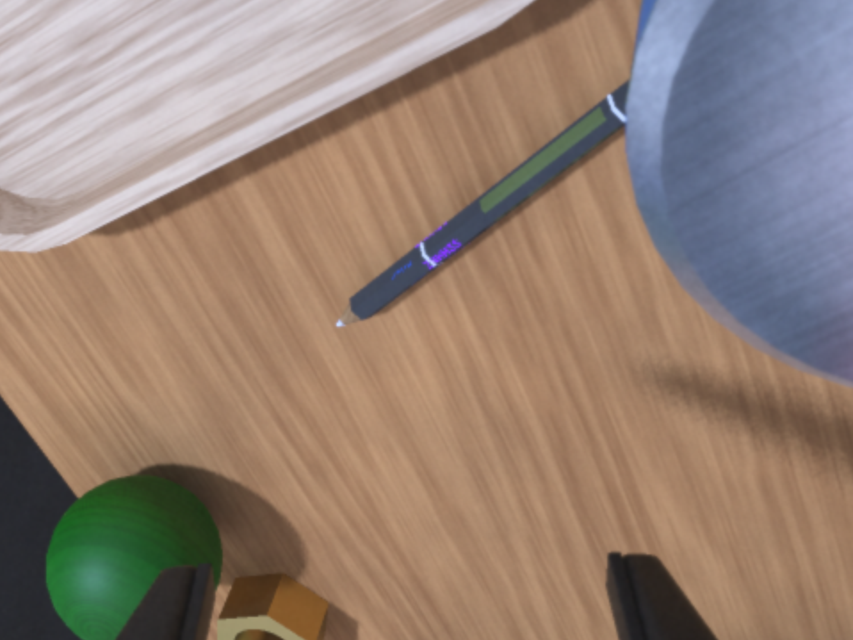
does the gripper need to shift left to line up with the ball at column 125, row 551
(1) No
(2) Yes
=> (2)
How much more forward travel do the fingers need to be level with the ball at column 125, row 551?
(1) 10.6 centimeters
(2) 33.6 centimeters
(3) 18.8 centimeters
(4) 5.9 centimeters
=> (1)
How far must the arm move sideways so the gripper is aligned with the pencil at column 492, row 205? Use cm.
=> 2.0 centimeters to the right.
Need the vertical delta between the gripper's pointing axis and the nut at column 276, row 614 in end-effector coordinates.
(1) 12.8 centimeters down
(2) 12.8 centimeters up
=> (1)
